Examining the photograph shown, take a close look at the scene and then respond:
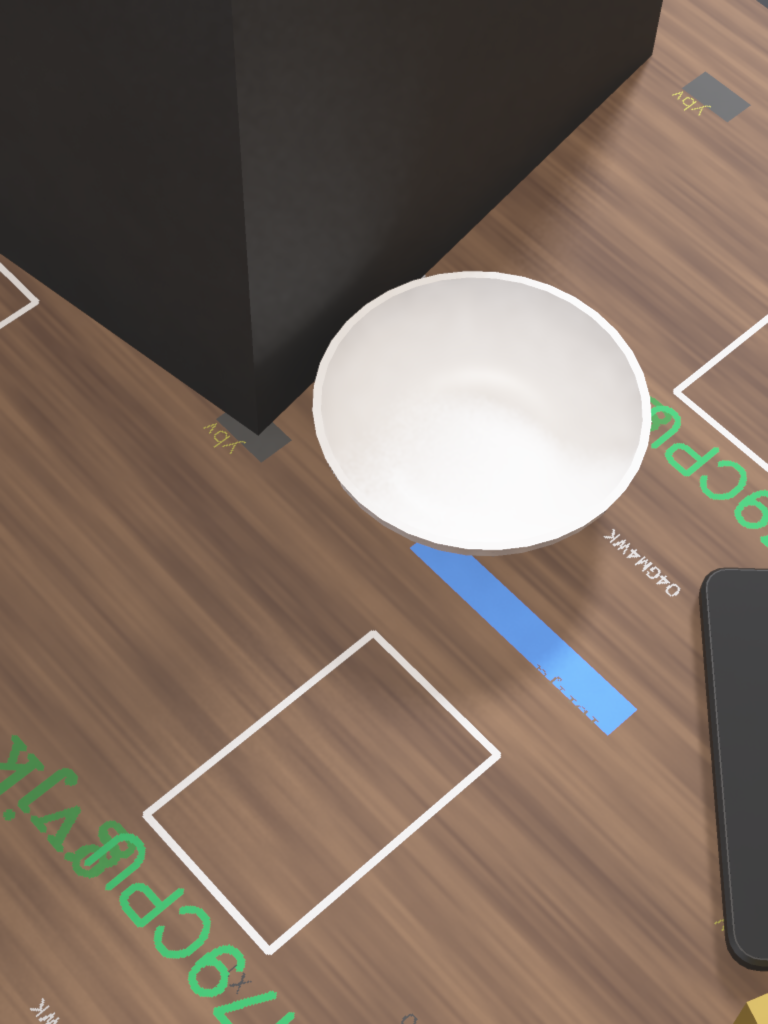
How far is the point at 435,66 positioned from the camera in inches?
25.21

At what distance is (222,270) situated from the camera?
626 millimetres

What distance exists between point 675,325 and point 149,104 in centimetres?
24.5

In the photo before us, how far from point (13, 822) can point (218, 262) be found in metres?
0.199

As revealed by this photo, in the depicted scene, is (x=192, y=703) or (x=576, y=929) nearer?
(x=576, y=929)

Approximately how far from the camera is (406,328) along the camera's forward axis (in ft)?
2.303

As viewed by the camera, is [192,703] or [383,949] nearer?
[383,949]

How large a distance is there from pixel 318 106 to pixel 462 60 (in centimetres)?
8.8

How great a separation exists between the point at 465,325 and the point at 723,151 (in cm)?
15.4

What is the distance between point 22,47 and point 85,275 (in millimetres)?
110

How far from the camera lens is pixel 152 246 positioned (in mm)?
648

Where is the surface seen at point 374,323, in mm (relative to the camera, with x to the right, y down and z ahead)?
(-4, -70, 693)

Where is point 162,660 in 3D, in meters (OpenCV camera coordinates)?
(-0.077, 0.052, 0.647)

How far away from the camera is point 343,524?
0.677 m

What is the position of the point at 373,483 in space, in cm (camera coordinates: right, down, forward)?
(-0.4, -1.0, 67.5)

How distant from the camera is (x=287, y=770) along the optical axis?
0.626m

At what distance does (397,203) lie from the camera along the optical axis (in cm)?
67.9

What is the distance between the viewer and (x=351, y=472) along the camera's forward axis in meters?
0.669

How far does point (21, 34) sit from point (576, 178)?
0.842 ft

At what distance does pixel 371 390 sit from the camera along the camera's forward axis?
69.6cm
